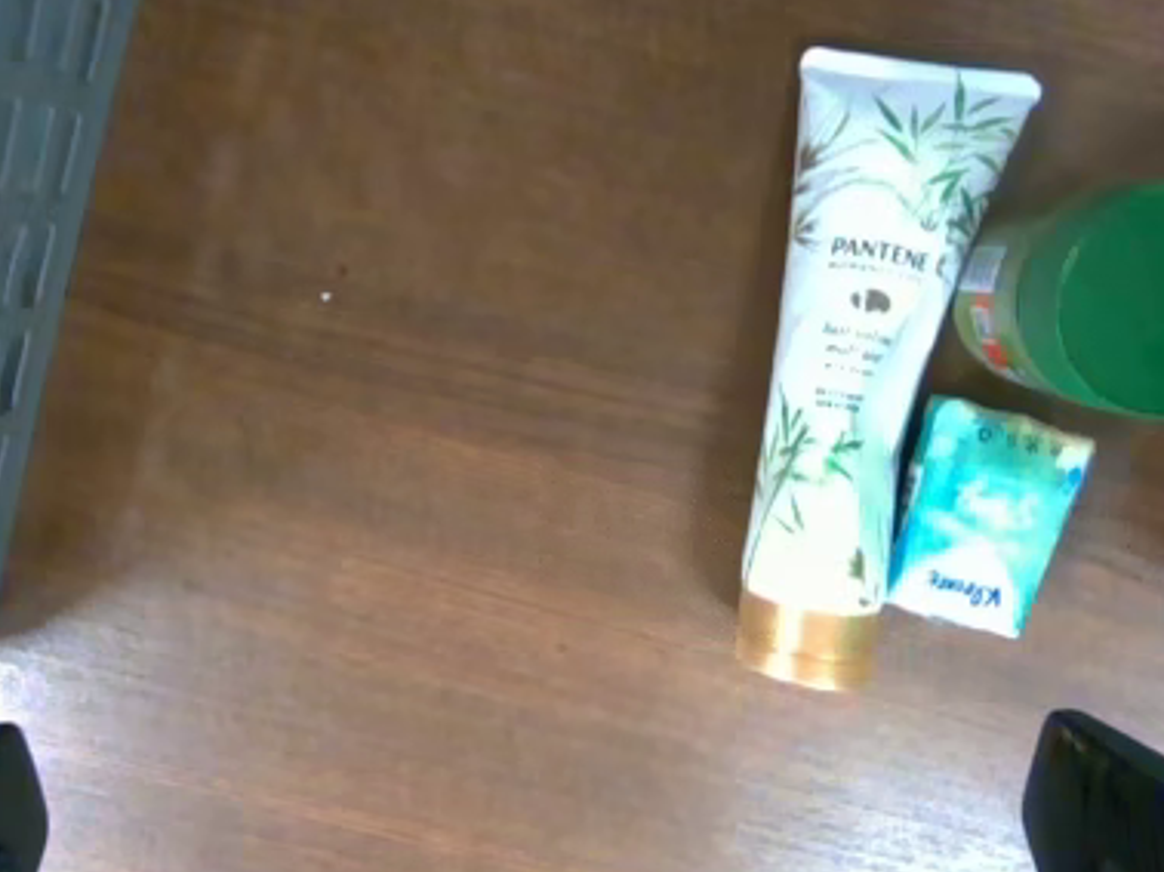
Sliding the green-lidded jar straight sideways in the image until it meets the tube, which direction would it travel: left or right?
Left
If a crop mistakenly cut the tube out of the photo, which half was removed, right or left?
Right
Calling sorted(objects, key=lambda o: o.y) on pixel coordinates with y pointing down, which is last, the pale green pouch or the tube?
The pale green pouch
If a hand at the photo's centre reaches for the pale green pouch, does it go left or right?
Right
